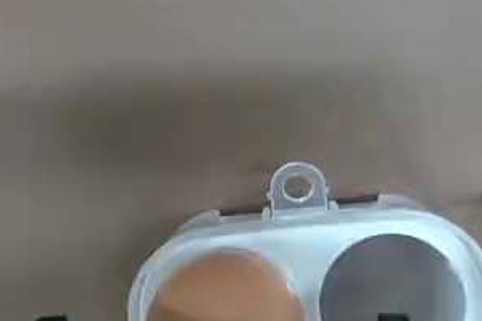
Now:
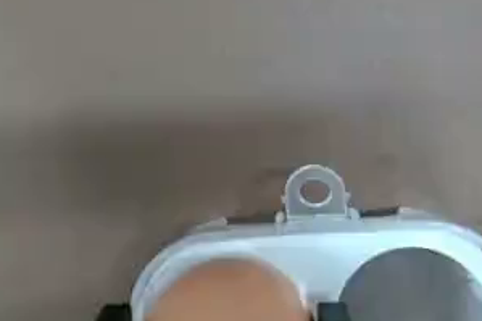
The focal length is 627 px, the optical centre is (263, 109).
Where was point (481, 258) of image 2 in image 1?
[452, 242]
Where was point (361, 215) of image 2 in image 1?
[342, 205]
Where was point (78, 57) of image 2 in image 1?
[69, 61]
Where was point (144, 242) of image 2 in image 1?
[140, 234]
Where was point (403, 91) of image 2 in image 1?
[380, 84]
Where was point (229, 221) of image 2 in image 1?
[220, 213]
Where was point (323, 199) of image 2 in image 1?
[305, 194]
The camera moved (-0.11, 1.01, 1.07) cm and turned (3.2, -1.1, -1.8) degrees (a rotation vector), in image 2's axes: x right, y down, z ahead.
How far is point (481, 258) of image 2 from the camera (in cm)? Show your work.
Same point in image 1: (452, 242)
Lens distortion: small
With the camera's turn undone = (452, 242) rotated by (-3.2, 1.1, 1.8) degrees = (463, 286)
Parallax in y = 286 − 258 = 28 px
Pixels from centre = 286 − 109 = 177 px
Depth = (focal length × move down − pixels from centre × move ahead) / parallax = (627 × 1.01 − 177 × 1.07) / 28 = (633.27 − 189.39) / 28 = 443.88 / 28 = 15.9 cm
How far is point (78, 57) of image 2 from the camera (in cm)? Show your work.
Same point in image 1: (69, 61)
Lens distortion: small
With the camera's turn undone = (69, 61) rotated by (-3.2, 1.1, 1.8) degrees = (84, 90)
Parallax in y = 90 − 57 = 33 px
Pixels from centre = 90 − 109 = -19 px
Depth = (focal length × move down − pixels from centre × move ahead) / parallax = (627 × 1.01 − (-19) × 1.07) / 33 = (633.27 − (-20.33)) / 33 = 653.6 / 33 = 19.8 cm
